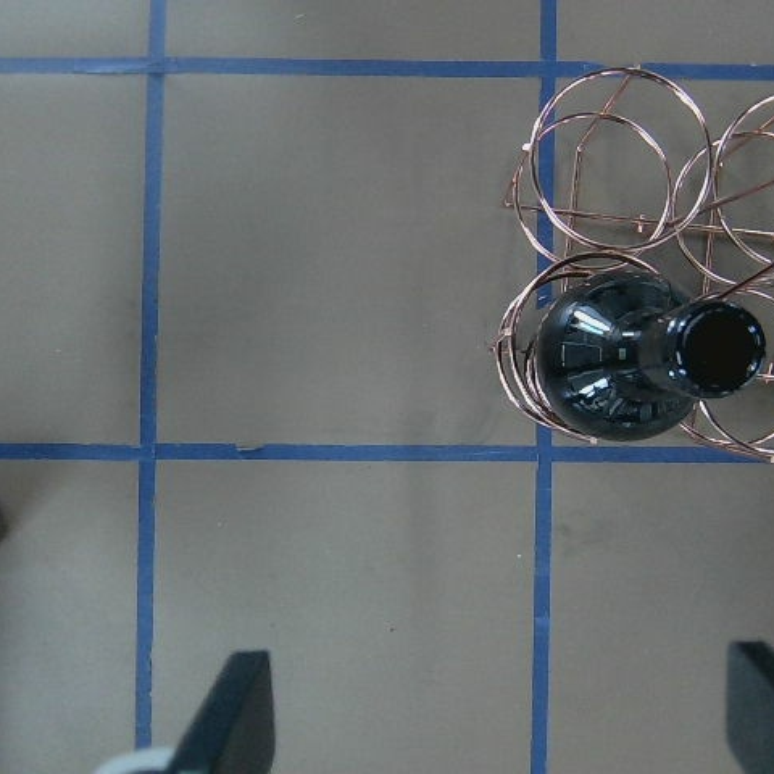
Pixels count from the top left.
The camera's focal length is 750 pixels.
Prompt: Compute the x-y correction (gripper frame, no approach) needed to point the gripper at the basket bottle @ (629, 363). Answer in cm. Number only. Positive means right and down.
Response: 5.5, -5.7

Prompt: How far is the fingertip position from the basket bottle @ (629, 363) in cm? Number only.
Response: 13.4

